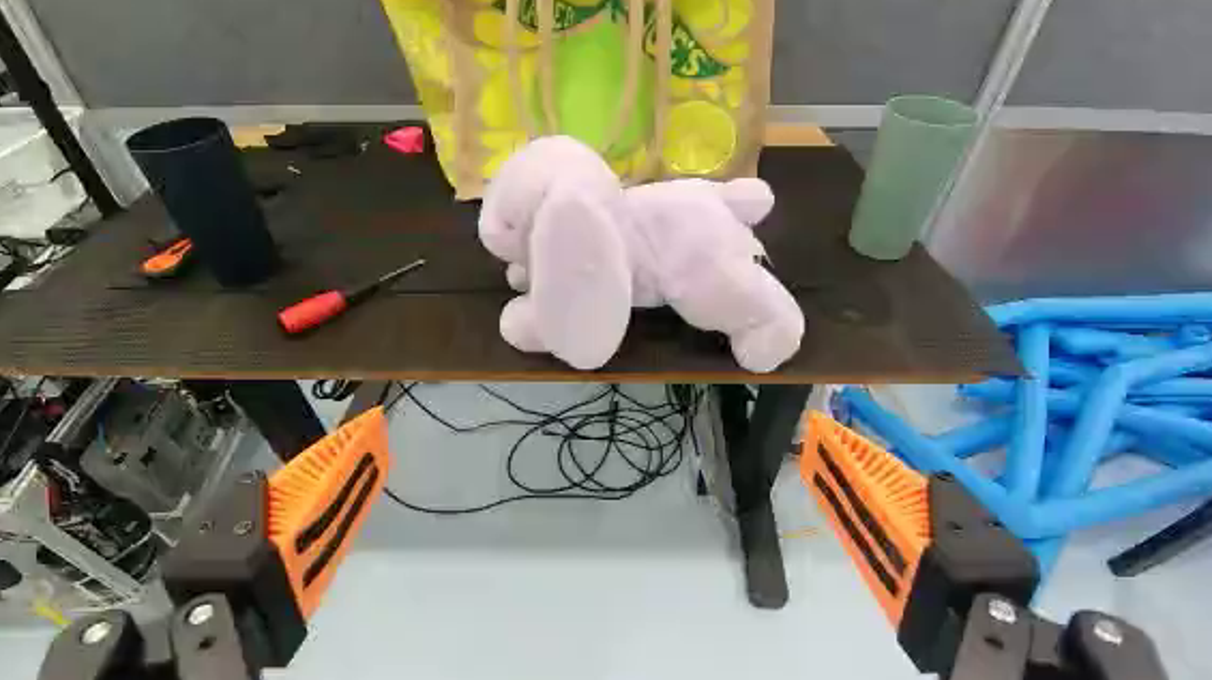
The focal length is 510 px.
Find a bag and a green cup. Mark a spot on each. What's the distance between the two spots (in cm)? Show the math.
Bag: at (627, 46), depth ≈ 66.3 cm
Green cup: at (927, 131), depth ≈ 50.6 cm
Gap in the image plane ≈ 33.2 cm
Depth gap = 66.3 - 50.6 = 15.7 cm
Total distance = √(gap in the image plane² + depth gap²) = √(33.2² + 15.7²) = 36.7 cm
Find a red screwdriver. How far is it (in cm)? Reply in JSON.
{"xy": [322, 307], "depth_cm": 53.6}
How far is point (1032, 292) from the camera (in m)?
1.22
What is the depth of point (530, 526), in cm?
104.5
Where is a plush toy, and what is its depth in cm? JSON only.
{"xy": [593, 249], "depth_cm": 40.8}
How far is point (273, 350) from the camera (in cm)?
51.4
